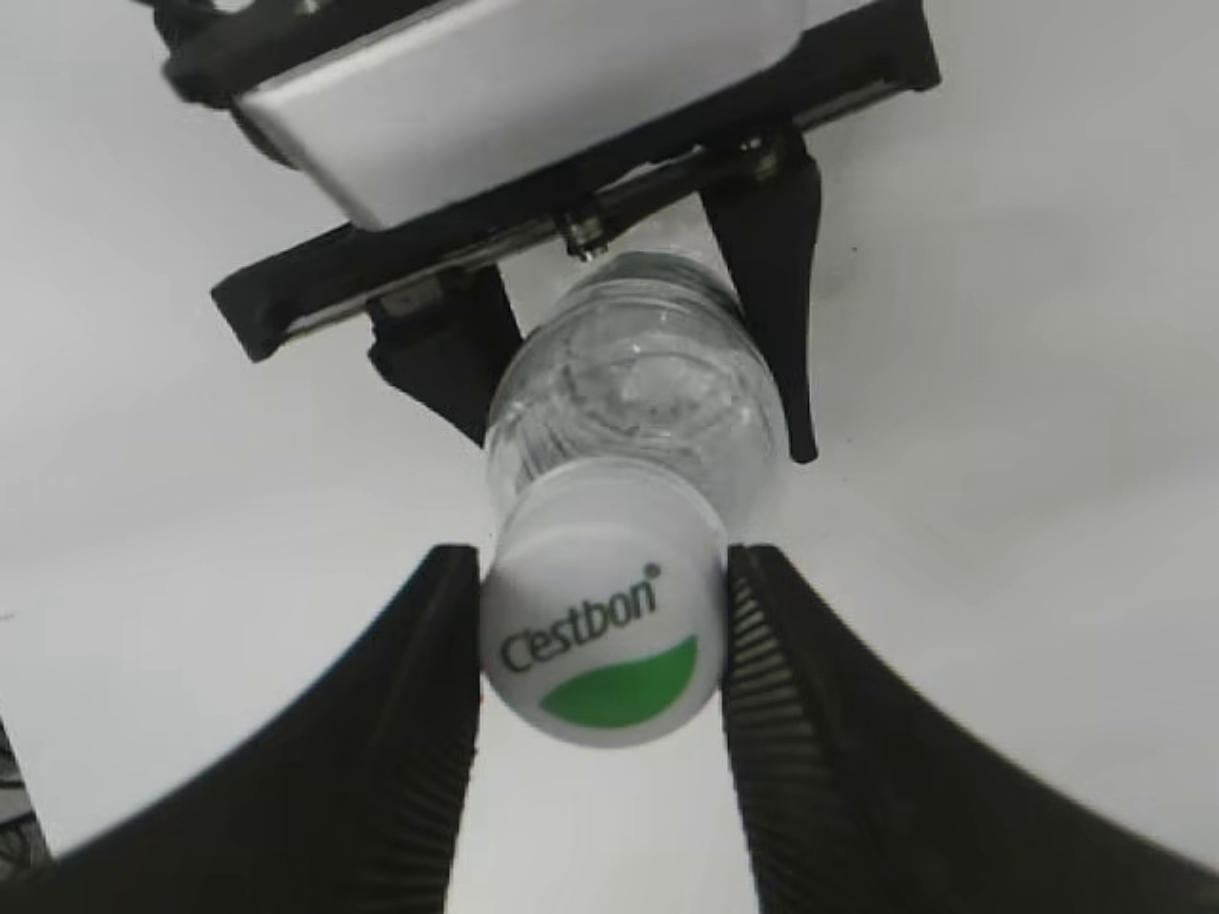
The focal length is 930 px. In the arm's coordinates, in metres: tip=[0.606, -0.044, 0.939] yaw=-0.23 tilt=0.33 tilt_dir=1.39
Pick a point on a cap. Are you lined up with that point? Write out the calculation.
Cap: pixel (604, 635)
Going straight down, the gripper lands at: (605, 618)
Offset right in the picture ~ 0.000 m
Offset up in the picture ~ 0.003 m
Picture right, in the arm's axes = (cos(yaw), sin(yaw)) = (cos(-0.23), sin(-0.23)) = (0.974, -0.228)
Picture up, in the arm's axes = (-sin(yaw), cos(yaw)) = (0.228, 0.974)
Move = offset right * picture right + offset up * picture up = 0.000 * (0.974, -0.228) + 0.003 * (0.228, 0.974) = (0.001, 0.003) m
Goal = tip + move = (0.606, -0.044) + (0.001, 0.003) = (0.607, -0.041) m
Distance to move = sqrt(0.001**2 + 0.003**2) = 0.003 m
Lined up (within 0.02 m)? 0.003 < 0.02, so yes
